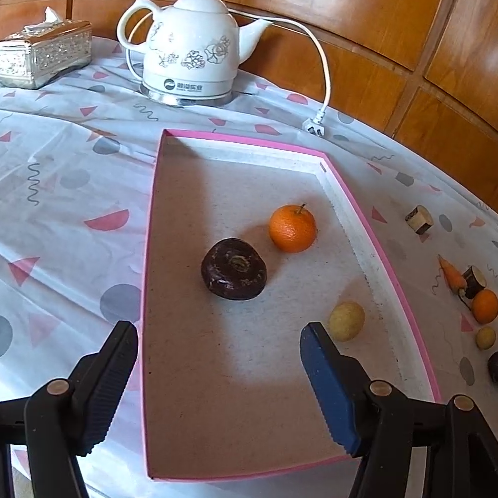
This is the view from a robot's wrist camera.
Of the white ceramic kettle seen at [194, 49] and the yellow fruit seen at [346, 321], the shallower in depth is the yellow fruit.
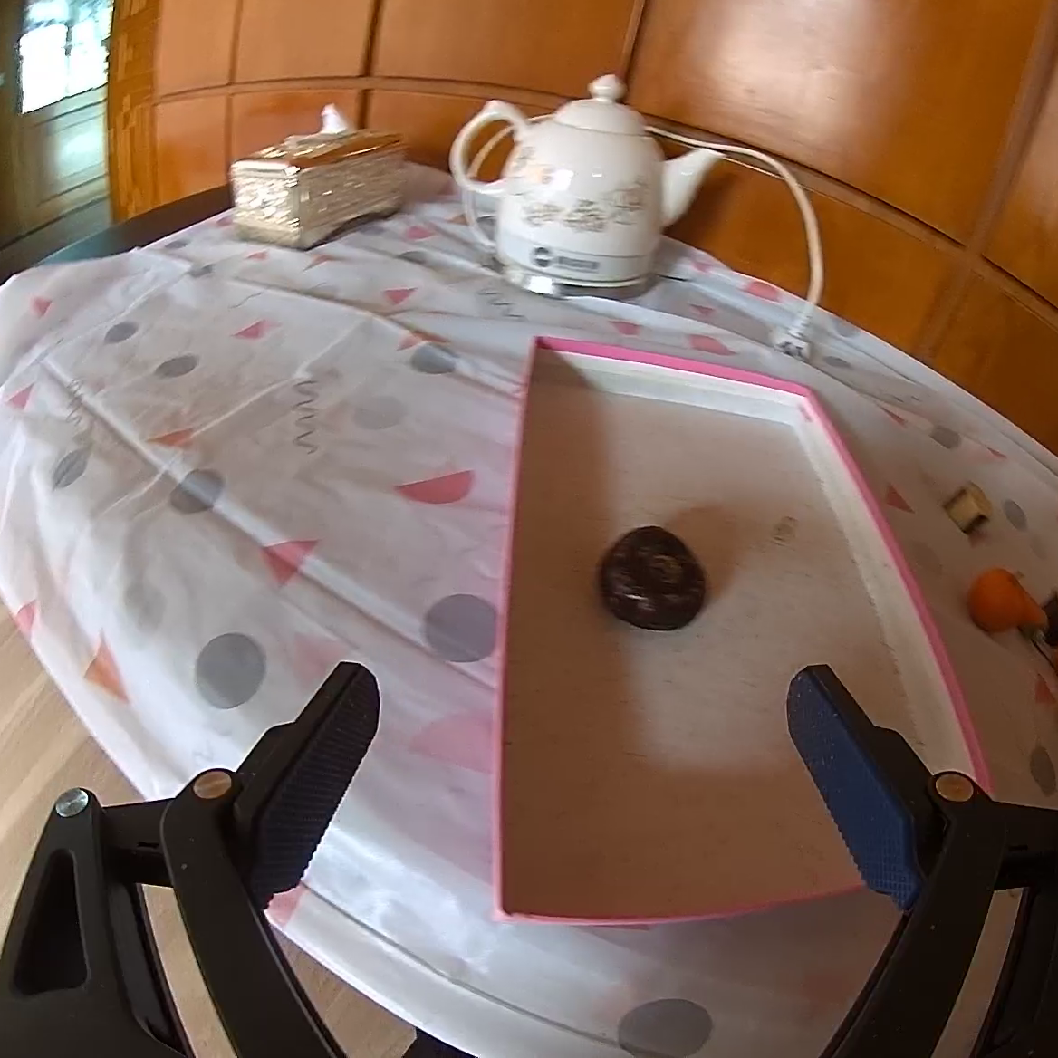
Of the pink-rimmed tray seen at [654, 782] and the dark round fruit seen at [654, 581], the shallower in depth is the pink-rimmed tray.
